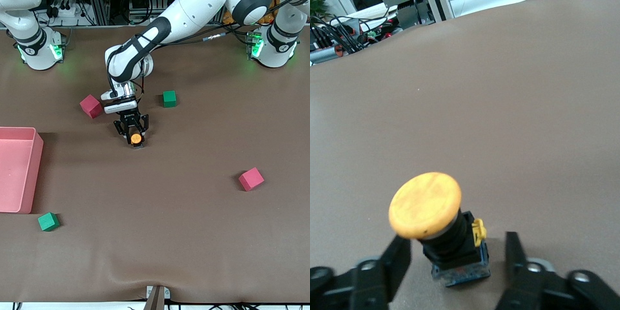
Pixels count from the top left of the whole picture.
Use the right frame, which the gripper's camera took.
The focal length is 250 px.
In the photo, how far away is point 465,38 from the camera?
486 mm

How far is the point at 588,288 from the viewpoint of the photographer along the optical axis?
9.6 cm

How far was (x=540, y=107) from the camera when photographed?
269 millimetres

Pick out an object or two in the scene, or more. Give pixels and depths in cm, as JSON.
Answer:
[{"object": "bench", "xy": [555, 116], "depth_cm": 25.1}]

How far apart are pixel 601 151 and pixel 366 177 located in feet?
0.766

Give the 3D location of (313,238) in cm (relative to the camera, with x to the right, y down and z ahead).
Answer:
(-14.2, 7.8, 23.6)

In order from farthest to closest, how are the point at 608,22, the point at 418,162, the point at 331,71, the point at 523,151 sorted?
the point at 331,71
the point at 608,22
the point at 418,162
the point at 523,151

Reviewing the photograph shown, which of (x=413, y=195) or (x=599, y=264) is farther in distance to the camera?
(x=599, y=264)

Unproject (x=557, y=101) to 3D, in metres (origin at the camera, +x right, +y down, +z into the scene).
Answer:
(0.100, -0.058, 0.267)

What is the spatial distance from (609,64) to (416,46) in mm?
394

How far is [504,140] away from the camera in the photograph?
9.80 inches

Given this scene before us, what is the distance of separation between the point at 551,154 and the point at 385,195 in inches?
6.31

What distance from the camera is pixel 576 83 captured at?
11.06 inches

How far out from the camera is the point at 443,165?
25.1 cm

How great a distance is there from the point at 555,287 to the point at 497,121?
0.193 metres

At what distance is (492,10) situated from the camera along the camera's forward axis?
56.5 centimetres

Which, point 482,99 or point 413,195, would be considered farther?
point 482,99

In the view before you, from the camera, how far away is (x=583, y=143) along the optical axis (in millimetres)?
216
